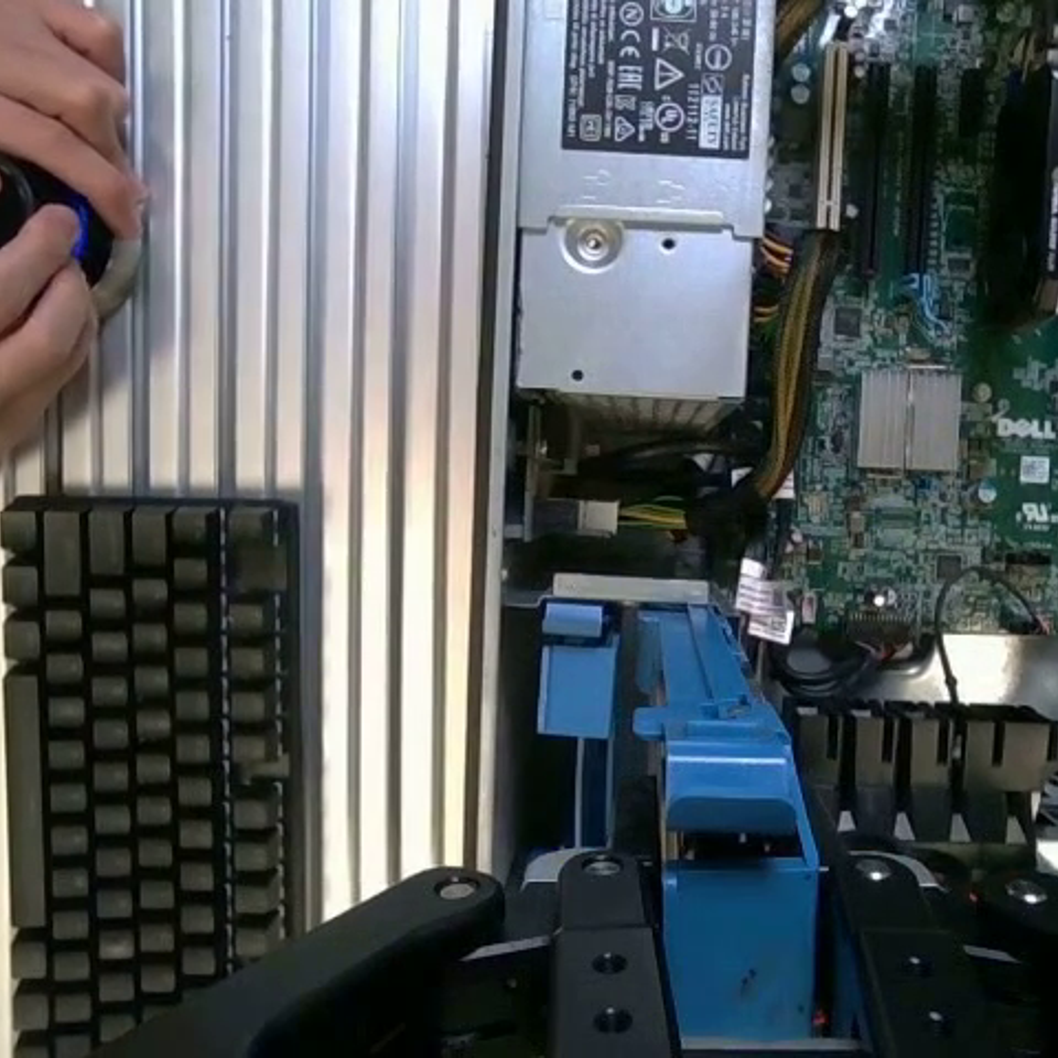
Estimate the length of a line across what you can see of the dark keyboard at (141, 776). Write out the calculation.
Actual span ≈ 12.3 cm
Edges: (7, 776), (292, 776)
Apparent span = 292 - 7 = 285 px
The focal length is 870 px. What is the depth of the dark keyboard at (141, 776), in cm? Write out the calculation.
Depth = focal length × actual span / apparent span = 870 × 12.3 / 285 = 37.5 cm
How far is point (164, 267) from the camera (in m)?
0.40
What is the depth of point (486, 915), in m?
0.10
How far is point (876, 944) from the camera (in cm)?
9.2
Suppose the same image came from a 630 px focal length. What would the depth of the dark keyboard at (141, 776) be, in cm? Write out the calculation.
Depth = focal length × actual span / apparent span = 630 × 12.3 / 285 = 27.2 cm
